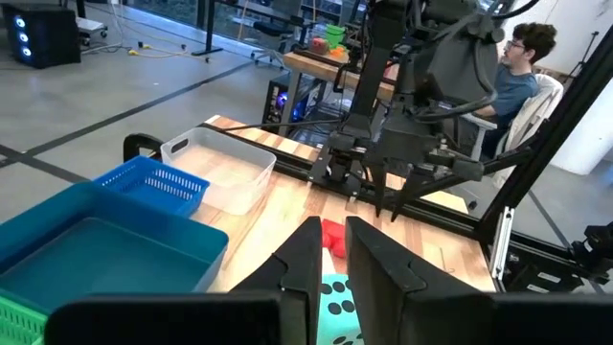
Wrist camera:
find the forward offset of the cyan dotted die from the fingertips along the approach axis
Give it in mm. Leave out the unit.
=> 189
image from the wrist: is it up or down to get on the cyan dotted die
=> down
